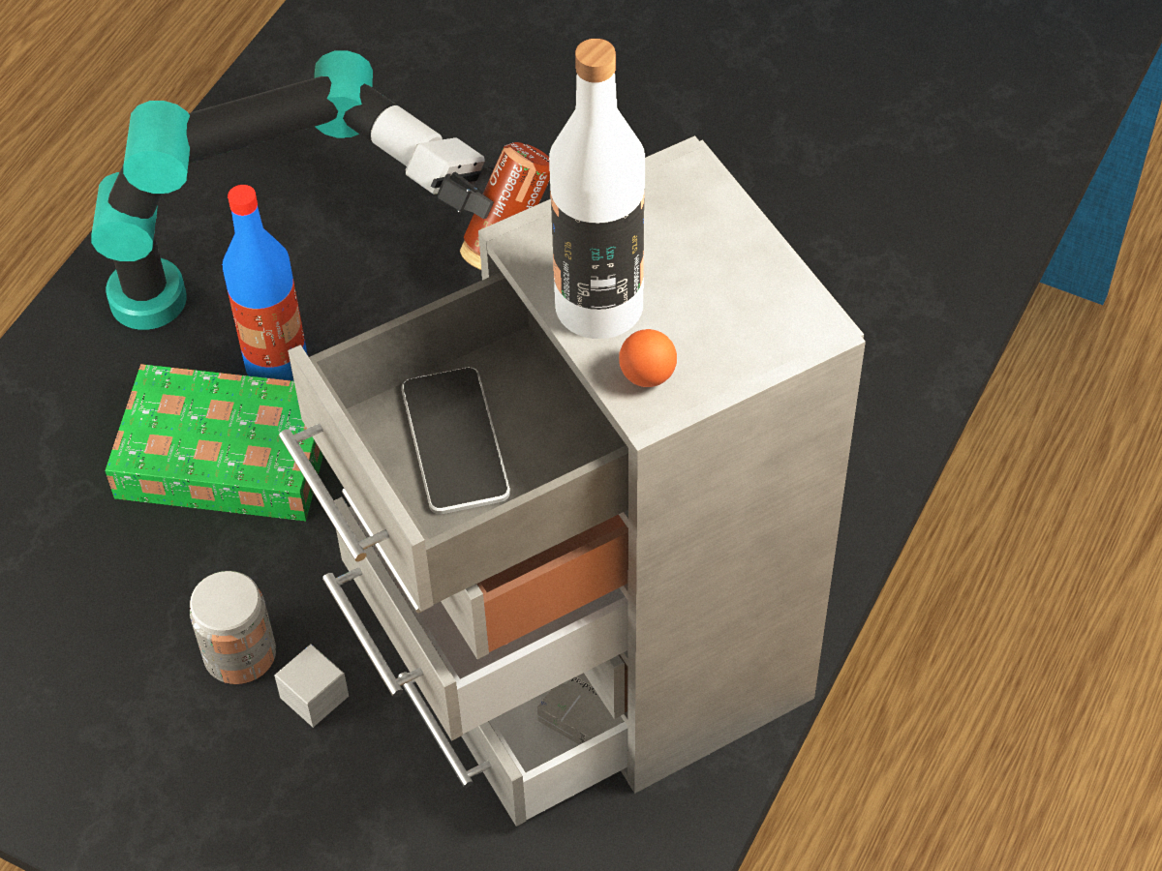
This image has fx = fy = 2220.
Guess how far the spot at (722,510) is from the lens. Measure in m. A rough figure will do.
Around 2.0 m.
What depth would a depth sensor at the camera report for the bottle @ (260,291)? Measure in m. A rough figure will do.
It's about 2.5 m away.
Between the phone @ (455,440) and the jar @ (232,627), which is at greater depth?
The jar is further away.
